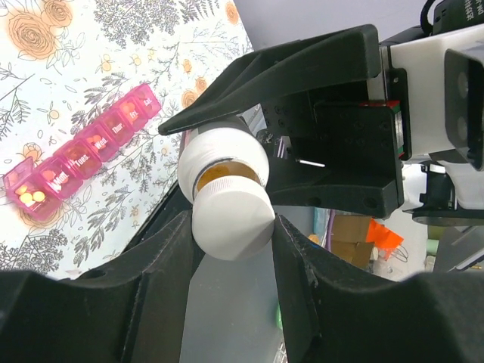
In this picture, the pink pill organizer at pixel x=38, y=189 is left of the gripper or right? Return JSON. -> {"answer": "left"}
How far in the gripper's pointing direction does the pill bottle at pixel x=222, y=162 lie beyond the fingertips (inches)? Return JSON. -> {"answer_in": 0.8}
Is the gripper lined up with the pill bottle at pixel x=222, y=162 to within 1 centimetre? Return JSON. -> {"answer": false}
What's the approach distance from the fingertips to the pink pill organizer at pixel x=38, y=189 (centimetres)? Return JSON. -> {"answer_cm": 9.1}
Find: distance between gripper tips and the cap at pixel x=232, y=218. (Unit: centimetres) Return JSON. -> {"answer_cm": 1.6}
